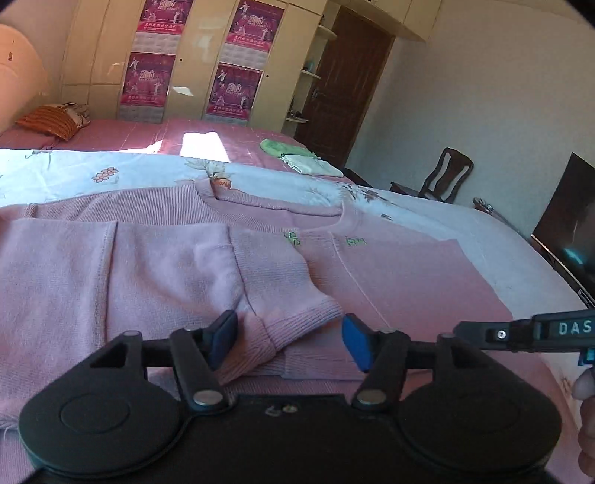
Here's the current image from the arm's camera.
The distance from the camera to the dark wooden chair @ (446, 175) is 220.9 cm.
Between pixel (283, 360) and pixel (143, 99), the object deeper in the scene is pixel (143, 99).
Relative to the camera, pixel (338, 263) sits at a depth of 24.9 cm.
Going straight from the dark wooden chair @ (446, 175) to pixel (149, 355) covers 270.0 cm.
